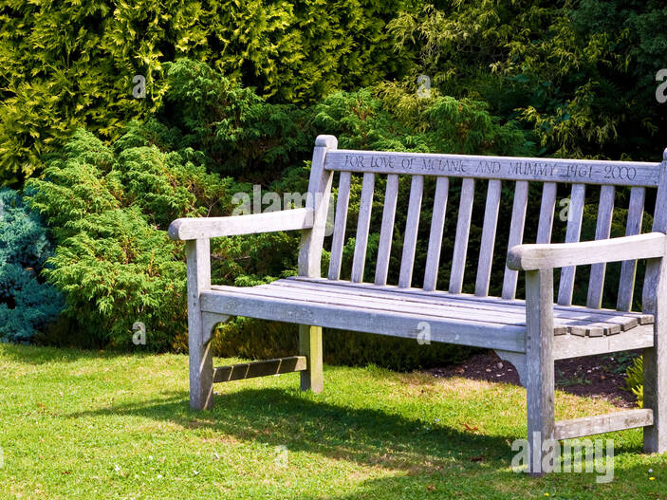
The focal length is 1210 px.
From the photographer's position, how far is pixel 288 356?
7.41 m

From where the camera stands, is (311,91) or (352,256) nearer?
(352,256)

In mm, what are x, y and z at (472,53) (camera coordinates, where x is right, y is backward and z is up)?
(1033, -9011, 1458)

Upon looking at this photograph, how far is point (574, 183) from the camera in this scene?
18.9 feet

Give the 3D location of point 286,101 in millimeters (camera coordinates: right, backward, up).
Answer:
(-361, -9138, 1122)

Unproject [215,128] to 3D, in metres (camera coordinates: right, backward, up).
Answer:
(-0.84, -8.62, 0.87)

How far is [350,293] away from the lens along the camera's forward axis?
629cm

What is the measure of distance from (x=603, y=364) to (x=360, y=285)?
5.32ft

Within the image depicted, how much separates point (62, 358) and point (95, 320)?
1.09 feet

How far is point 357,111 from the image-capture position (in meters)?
8.19

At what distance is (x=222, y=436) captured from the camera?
5.84 metres

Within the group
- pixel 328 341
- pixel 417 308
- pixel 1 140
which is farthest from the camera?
pixel 1 140

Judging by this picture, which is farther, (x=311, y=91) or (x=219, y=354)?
(x=311, y=91)

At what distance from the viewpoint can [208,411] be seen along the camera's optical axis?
634 cm

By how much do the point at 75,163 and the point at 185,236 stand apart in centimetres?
224

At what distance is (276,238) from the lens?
7.94 meters

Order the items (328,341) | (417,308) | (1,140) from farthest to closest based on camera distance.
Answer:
(1,140) > (328,341) > (417,308)

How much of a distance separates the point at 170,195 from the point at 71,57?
1686mm

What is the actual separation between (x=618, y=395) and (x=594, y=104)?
7.46ft

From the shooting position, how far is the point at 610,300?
748cm

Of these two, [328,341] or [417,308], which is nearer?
[417,308]

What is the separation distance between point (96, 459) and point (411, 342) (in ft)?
8.31

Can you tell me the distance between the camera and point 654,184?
214 inches
